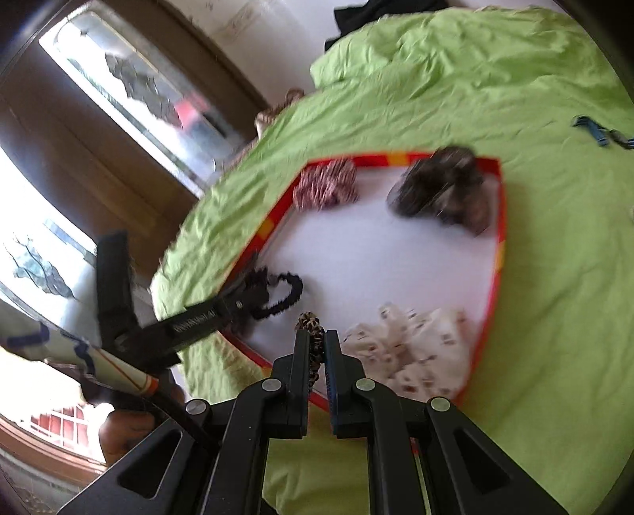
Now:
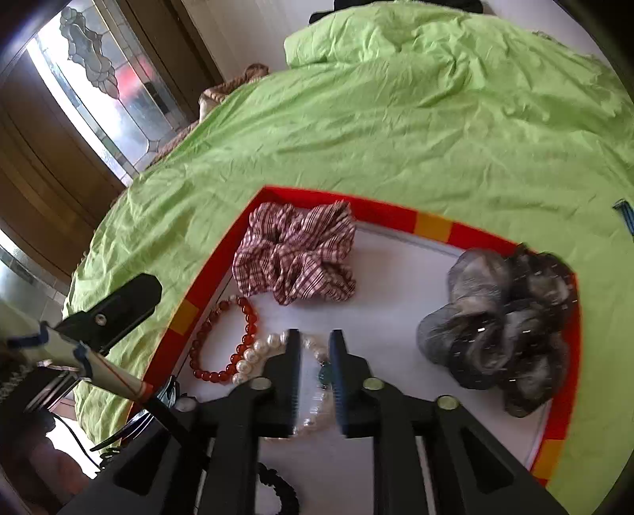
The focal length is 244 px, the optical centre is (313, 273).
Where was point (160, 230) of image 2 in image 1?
[245, 200]
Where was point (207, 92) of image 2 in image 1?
[260, 116]
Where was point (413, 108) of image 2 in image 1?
[404, 102]
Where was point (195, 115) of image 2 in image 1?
[251, 135]
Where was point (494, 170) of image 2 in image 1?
[453, 125]
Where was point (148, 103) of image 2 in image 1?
[208, 130]
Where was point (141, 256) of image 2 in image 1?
[233, 216]
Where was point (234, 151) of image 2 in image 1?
[289, 152]
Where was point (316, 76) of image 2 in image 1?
[337, 93]
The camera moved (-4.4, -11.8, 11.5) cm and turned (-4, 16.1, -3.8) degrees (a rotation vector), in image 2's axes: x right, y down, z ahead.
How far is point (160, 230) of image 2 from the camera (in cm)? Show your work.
Same point in image 1: (245, 200)
Lens distortion: too large to triangulate
Depth ≈ 23.3 cm
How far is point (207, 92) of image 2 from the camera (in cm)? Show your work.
Same point in image 1: (260, 116)
Lens distortion: too large to triangulate
Depth ≈ 42.0 cm
